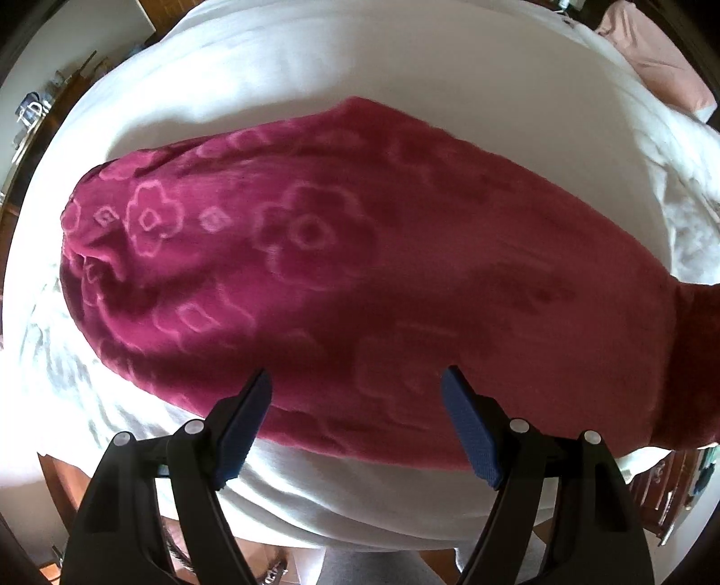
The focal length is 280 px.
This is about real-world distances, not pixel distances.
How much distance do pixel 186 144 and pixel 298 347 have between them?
23.4 centimetres

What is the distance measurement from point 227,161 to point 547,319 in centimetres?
29.3

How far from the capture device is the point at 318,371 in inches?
7.51

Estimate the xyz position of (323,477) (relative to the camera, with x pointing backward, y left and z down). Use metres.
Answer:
(-0.210, 0.031, 0.160)

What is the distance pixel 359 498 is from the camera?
0.679 feet

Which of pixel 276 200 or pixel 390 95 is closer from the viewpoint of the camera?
pixel 276 200

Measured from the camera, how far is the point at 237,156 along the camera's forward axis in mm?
196

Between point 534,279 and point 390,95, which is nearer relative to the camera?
point 534,279

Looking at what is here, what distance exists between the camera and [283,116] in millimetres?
274

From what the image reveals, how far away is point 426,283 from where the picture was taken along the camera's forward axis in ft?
0.627

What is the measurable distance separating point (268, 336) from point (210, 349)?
0.178 feet

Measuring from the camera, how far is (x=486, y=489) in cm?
19.2

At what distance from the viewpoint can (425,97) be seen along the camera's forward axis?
26.2 cm

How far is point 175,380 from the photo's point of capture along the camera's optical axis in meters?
0.195

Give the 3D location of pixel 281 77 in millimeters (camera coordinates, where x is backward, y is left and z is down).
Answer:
(-284, 108, -308)

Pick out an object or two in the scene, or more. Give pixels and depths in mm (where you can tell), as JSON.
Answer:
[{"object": "white blanket", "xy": [360, 67], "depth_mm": 277}, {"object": "pants", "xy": [342, 278], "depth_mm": 192}, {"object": "pink cloth", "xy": [653, 49]}]

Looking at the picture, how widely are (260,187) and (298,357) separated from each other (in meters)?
0.130
